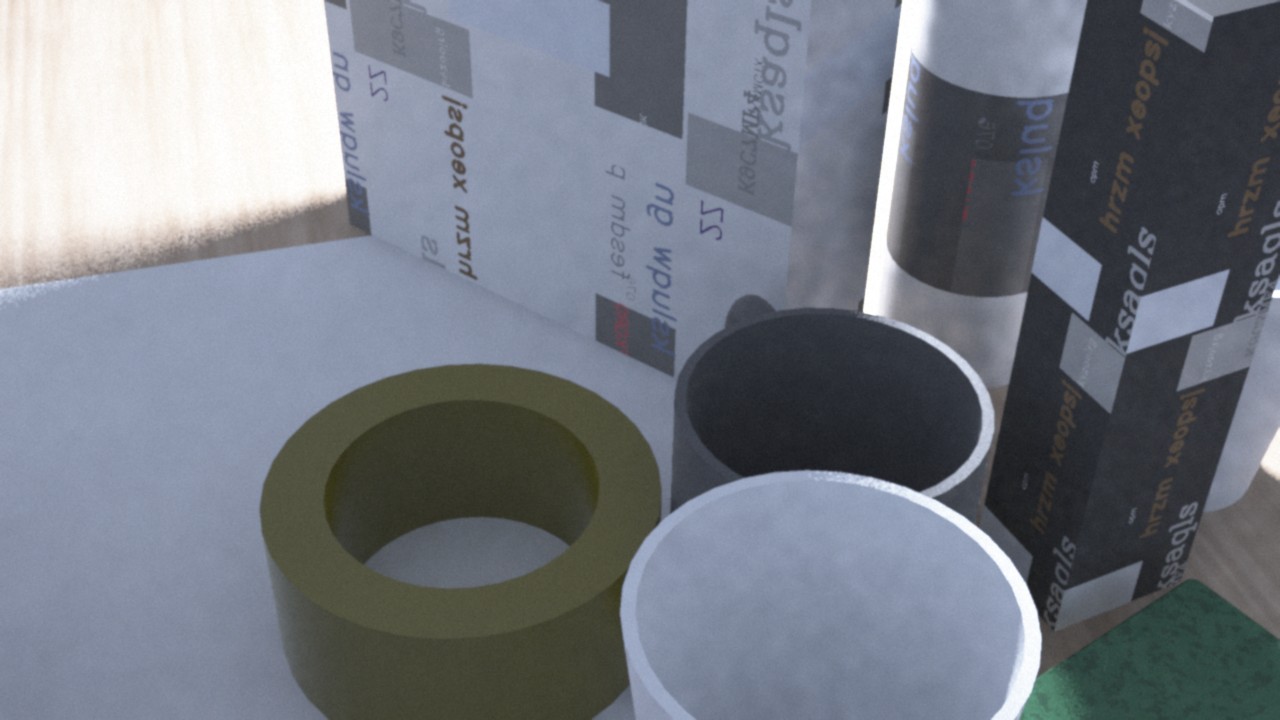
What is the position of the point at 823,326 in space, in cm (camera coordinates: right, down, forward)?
(5.3, -1.0, 46.0)

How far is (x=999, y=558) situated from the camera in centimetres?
33.0

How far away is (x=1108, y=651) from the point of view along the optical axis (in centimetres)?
42.6

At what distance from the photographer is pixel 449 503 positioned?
49.4 cm

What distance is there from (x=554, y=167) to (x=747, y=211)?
0.078 m

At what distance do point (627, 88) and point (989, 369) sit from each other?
0.528 ft

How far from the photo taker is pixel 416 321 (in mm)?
579

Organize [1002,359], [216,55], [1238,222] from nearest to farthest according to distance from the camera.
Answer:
[1238,222], [1002,359], [216,55]

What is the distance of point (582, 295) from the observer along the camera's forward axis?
0.562 meters

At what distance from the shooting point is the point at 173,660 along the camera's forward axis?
45.2 cm

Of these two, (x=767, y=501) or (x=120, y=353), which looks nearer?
(x=767, y=501)

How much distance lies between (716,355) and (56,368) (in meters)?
0.249

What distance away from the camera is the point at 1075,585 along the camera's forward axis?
1.494 ft

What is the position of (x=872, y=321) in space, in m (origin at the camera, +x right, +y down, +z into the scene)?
(0.067, -0.011, 0.455)

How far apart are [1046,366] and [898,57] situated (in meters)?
0.344

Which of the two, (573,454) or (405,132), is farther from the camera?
(405,132)

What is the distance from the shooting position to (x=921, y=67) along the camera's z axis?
19.61 inches

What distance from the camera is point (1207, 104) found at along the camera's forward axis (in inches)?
14.14

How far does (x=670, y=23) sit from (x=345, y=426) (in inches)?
6.02

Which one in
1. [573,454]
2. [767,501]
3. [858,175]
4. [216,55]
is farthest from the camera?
[216,55]

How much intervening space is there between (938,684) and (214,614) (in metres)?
0.221

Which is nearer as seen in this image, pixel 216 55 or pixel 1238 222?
pixel 1238 222

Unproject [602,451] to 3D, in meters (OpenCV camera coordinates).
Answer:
(-0.011, 0.026, 0.452)
